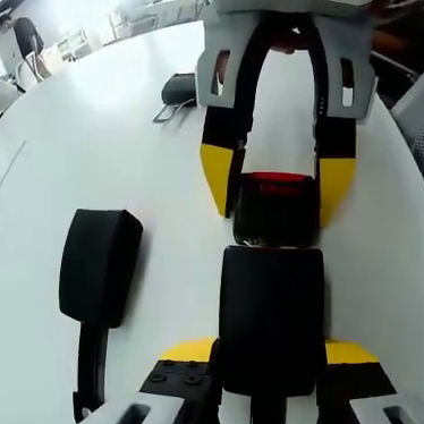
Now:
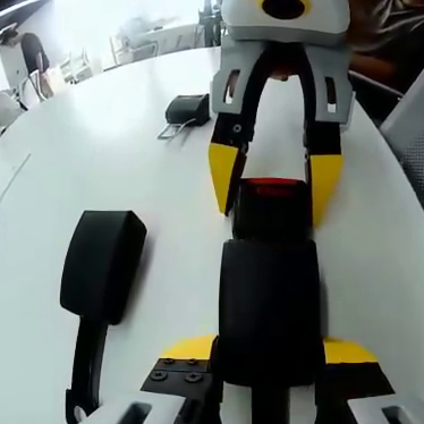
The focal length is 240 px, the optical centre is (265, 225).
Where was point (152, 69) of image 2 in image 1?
[151, 43]
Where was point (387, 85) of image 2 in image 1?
[397, 62]
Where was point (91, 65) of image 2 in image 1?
[89, 41]
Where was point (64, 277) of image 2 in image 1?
[61, 281]
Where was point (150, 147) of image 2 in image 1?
[146, 131]
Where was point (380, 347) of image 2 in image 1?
[382, 347]
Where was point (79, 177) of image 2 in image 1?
[74, 166]
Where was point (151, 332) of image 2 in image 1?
[151, 334]
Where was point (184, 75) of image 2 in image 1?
[183, 48]
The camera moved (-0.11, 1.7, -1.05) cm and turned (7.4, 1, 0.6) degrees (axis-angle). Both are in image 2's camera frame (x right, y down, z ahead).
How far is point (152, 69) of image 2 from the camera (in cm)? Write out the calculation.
Match in image 1: (151, 43)
Lens distortion: too large to triangulate
Depth by eye ~ 40.5 cm
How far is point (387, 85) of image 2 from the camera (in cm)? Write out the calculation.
Match in image 1: (397, 62)
Lens distortion: too large to triangulate
Depth by eye ~ 68.1 cm
